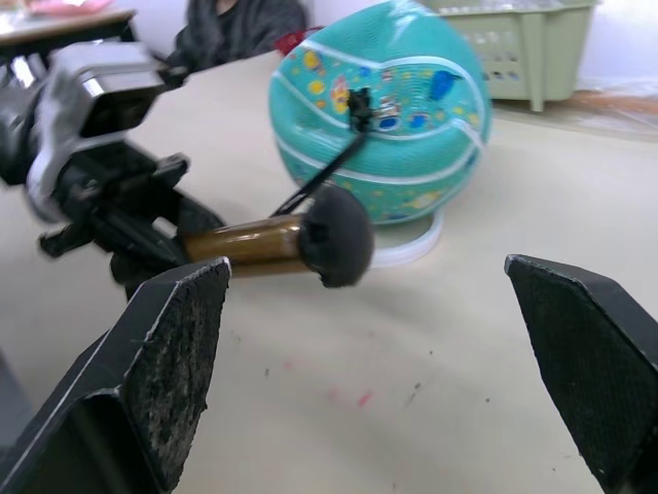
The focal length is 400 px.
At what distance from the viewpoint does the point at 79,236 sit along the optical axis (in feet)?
0.719

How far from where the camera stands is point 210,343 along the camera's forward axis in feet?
0.286

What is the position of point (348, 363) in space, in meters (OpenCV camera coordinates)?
(0.013, 0.075, 0.248)

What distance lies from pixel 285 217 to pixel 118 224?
0.094m

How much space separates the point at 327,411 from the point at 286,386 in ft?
0.097

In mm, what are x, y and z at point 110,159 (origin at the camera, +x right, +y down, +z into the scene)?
(-122, -47, 224)

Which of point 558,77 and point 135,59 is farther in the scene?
point 558,77

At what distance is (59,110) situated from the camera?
7.97 inches

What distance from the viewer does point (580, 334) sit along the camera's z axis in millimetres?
72

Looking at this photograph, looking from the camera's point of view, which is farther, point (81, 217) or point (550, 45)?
point (550, 45)

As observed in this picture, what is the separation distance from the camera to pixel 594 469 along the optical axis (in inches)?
2.76

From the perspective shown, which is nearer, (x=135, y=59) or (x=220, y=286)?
(x=220, y=286)

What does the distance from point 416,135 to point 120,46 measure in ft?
0.583

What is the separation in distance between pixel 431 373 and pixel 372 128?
0.159m

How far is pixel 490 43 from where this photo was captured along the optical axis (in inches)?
18.76

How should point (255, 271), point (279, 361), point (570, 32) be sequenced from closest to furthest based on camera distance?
point (255, 271) < point (279, 361) < point (570, 32)

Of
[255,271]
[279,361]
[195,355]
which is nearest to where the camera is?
[195,355]

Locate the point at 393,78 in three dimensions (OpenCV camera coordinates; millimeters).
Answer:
(45, -112, 273)

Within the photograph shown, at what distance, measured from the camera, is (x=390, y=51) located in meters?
0.279

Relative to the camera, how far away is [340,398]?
23.1 cm

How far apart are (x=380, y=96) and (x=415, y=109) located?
1.06 inches

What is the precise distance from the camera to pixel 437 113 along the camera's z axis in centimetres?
26.0

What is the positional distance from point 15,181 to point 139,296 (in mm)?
236
